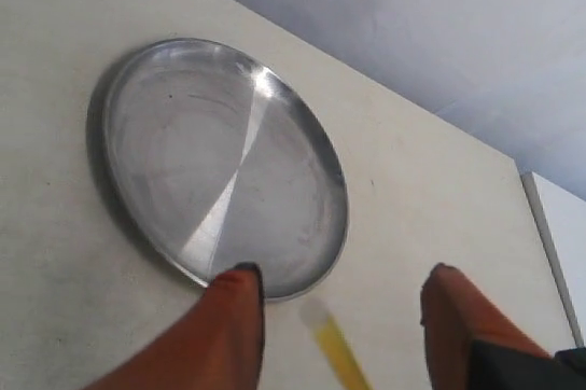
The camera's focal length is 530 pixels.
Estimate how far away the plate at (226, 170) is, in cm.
45.5
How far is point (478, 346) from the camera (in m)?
0.083
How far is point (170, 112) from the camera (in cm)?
45.7
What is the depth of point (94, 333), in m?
0.338
